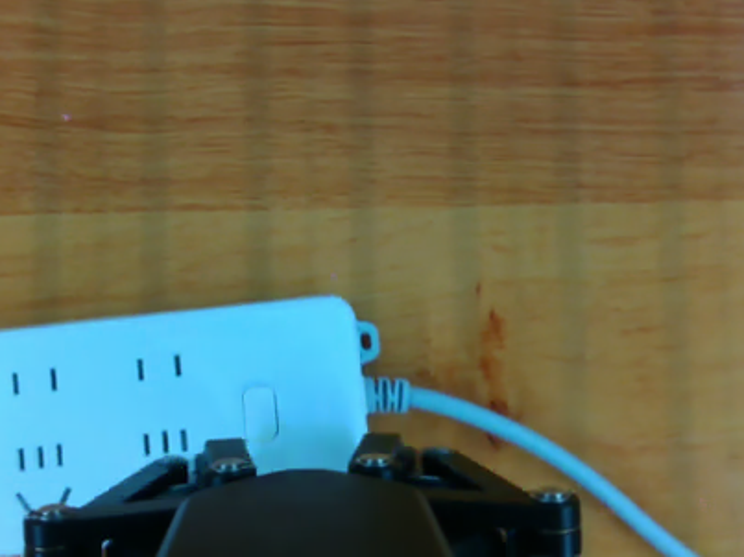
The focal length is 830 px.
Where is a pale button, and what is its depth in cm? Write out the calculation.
Pixel: (257, 415)
Opposite edges: (260, 386), (260, 443)
Size in the image = 443 - 386 = 57 px
Physical size ~ 2.0 cm
Depth = focal length * physical size / size in the image = 830 * 2.0 / 57 = 29.1 cm
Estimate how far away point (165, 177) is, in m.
0.320
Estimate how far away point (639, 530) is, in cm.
31.2
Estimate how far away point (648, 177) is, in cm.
32.5
